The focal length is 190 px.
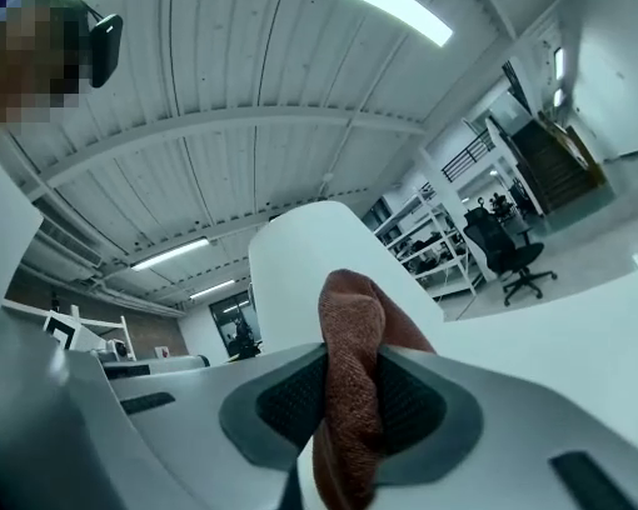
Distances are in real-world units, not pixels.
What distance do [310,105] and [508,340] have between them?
7.984 ft

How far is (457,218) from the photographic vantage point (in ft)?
8.318

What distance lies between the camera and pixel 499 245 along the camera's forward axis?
1.558 metres

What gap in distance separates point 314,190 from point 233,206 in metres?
1.473

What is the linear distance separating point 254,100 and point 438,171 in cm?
291.6

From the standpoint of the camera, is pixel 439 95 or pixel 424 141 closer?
pixel 439 95

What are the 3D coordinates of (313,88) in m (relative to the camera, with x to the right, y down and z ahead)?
(-0.123, -1.704, 1.570)

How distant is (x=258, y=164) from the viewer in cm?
234.1

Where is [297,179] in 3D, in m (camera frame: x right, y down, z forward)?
(-0.377, -1.222, 2.965)

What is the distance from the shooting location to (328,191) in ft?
12.203

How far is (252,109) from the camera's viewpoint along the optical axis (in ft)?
5.017

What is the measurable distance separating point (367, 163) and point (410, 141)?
909 millimetres

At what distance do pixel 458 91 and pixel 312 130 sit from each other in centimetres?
230.8

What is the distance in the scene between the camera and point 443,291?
2864 millimetres

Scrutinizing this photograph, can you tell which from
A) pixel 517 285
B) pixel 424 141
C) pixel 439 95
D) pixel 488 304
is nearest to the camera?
pixel 517 285

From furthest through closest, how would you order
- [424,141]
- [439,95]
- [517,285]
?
[424,141] > [439,95] > [517,285]

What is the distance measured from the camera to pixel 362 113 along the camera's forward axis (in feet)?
6.674

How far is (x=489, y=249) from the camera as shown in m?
1.609

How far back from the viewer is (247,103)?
149.5 centimetres

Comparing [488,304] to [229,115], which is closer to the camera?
[229,115]

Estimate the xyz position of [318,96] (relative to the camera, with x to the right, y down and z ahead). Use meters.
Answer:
(-0.068, -1.700, 1.690)

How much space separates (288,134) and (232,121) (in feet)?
2.599
